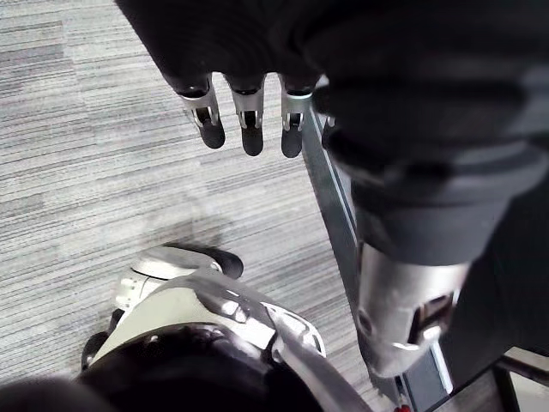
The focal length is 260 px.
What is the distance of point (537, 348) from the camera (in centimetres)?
56.8

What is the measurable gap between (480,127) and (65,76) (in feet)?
2.528

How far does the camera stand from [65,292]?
1.676ft

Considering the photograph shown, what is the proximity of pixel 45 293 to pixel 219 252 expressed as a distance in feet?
1.094

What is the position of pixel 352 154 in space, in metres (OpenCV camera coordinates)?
(0.018, -0.015, 0.068)

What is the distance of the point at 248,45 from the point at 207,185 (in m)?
0.557

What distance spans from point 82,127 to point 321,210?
56.9 cm

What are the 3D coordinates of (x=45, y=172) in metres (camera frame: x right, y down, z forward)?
(-0.481, -0.083, 0.527)

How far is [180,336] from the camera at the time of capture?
144 millimetres

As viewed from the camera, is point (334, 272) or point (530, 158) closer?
point (530, 158)

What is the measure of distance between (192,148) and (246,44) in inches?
22.82

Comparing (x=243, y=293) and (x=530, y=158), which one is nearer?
(x=530, y=158)

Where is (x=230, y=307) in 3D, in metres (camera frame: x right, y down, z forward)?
(-0.036, 0.065, 0.180)

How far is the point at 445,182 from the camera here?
0.057 metres

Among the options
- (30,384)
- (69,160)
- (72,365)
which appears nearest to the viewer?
(30,384)

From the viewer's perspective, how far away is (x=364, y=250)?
8.4 centimetres

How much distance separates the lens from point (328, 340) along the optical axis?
0.638 m

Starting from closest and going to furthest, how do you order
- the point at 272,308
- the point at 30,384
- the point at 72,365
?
the point at 30,384 → the point at 272,308 → the point at 72,365

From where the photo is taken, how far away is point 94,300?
522mm

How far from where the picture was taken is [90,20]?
58.6cm

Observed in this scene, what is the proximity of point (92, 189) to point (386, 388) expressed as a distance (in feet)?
2.543

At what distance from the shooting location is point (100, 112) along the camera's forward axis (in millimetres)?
569
